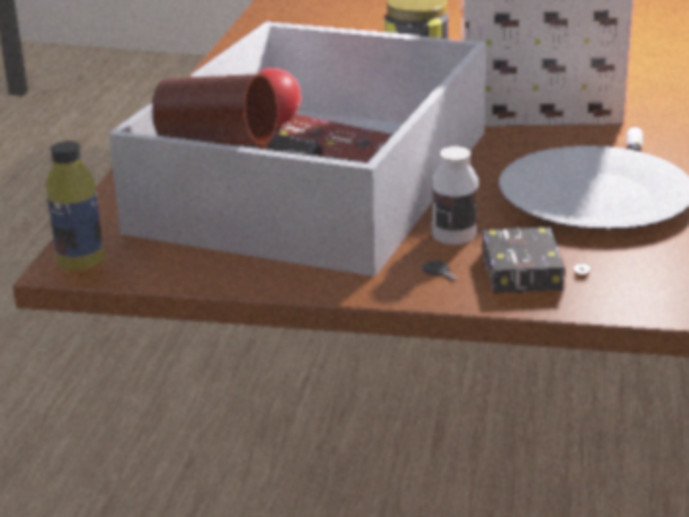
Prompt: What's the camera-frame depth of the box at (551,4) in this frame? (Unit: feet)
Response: 5.1 feet

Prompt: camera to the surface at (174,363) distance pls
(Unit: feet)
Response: 8.4 feet

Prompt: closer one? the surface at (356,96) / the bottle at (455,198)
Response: The bottle at (455,198)

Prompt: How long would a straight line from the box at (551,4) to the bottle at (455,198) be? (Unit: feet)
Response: 1.2 feet

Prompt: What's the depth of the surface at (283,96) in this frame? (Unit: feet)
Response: 4.9 feet

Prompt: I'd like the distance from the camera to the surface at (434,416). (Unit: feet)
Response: 7.8 feet

